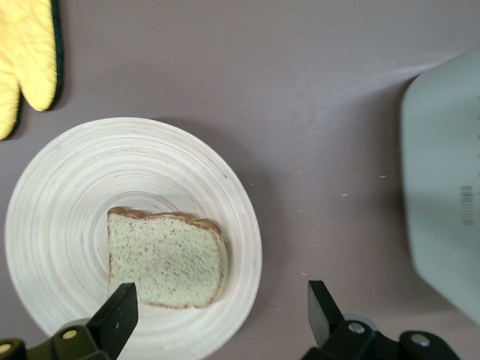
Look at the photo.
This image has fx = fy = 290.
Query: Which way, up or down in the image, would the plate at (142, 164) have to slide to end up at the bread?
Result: down
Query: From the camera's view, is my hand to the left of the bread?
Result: no
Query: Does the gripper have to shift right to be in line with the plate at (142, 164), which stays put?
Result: no
